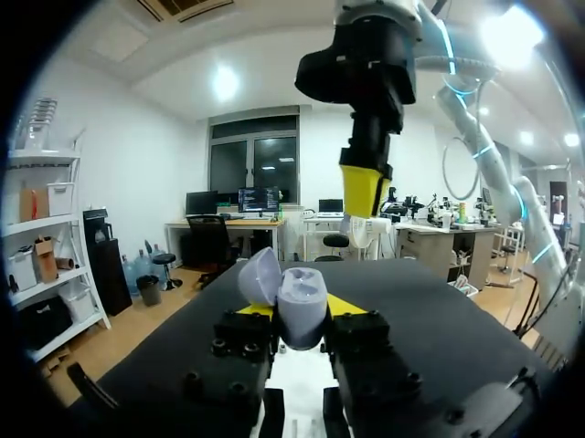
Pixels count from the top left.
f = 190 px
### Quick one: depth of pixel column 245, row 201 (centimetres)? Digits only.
252.9

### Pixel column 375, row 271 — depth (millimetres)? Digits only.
572

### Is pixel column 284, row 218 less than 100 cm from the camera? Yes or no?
No.

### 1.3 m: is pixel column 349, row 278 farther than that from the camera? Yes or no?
No.

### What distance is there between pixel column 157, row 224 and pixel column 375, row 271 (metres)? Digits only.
2.657

